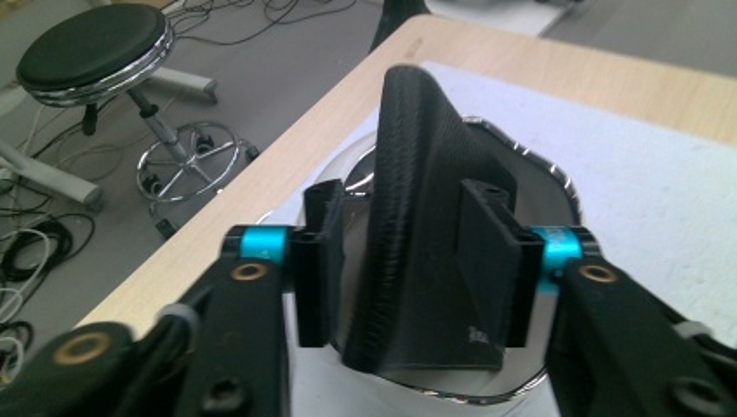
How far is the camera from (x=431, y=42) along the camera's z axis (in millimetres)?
439

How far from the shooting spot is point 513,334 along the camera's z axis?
0.272 feet

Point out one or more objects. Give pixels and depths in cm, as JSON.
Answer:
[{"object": "black round stool", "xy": [92, 44], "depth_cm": 76.9}, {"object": "round white dish", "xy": [531, 171], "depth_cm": 18.4}]

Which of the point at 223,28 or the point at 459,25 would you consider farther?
the point at 223,28

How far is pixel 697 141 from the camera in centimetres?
28.6

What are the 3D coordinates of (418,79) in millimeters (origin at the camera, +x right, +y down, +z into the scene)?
(16, -42, 123)

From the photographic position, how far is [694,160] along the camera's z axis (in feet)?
0.904

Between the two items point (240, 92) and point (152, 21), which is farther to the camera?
point (240, 92)

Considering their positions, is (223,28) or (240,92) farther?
(223,28)

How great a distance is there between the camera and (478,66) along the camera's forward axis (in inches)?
15.75

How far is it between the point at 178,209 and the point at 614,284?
4.061 ft

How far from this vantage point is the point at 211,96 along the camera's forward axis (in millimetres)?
1445

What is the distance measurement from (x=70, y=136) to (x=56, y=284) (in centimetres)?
68.7

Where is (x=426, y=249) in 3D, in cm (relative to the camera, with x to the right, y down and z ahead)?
(1.8, 1.2, 11.5)

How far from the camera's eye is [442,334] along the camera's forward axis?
0.456 ft

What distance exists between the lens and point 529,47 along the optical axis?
0.410 m

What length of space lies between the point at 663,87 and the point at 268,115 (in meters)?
1.228

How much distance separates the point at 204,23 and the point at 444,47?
1.838 m
